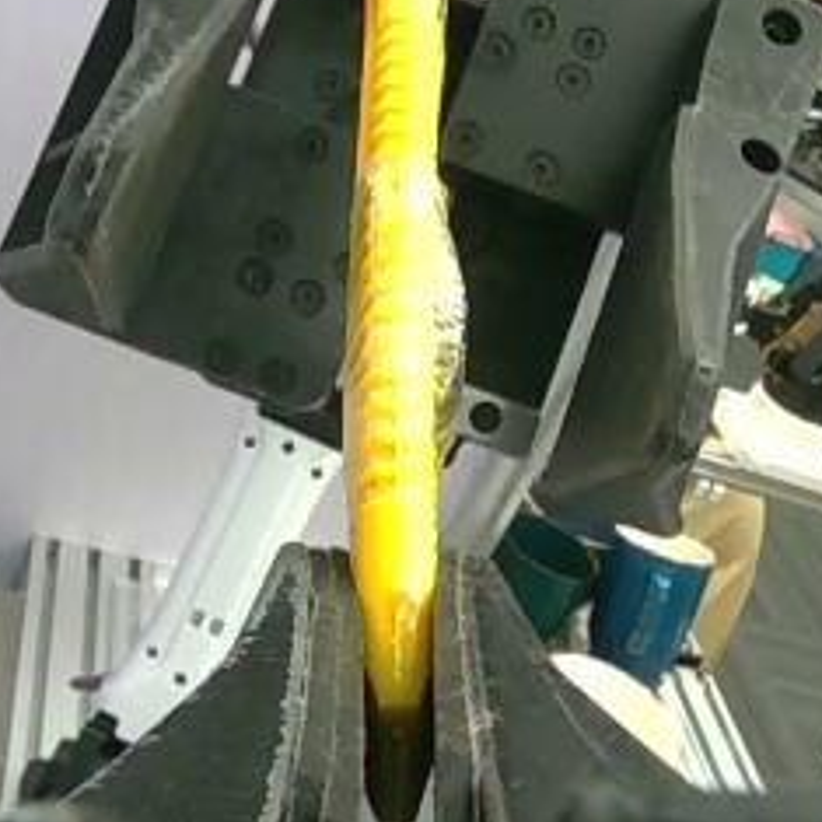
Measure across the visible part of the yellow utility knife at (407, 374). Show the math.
Real size ≈ 1.2 cm
Edge pixels: (343, 372), (455, 377)
Size in pixels = √((455 − 343)² + (377 − 372)²) = 112 px
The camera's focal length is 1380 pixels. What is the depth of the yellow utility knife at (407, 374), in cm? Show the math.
Depth = focal length × real size / size in pixels = 1380 × 1.2 / 112 = 14.8 cm
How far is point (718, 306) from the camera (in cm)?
17.9
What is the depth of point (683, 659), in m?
1.190
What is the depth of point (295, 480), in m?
0.630
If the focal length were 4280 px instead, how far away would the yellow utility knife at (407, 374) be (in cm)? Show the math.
Depth = focal length × real size / size in pixels = 4280 × 1.2 / 112 = 45.9 cm
